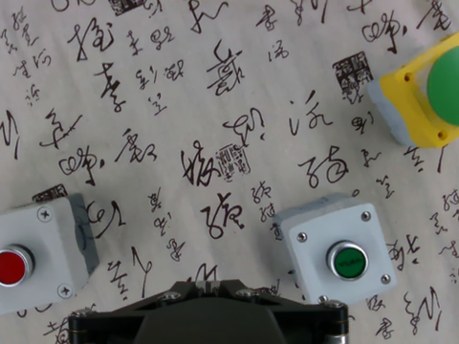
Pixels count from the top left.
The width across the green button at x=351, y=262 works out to 2.3 cm.
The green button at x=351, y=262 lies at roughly 32.7 cm from the camera.
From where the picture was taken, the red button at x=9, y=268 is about 30.7 cm away.
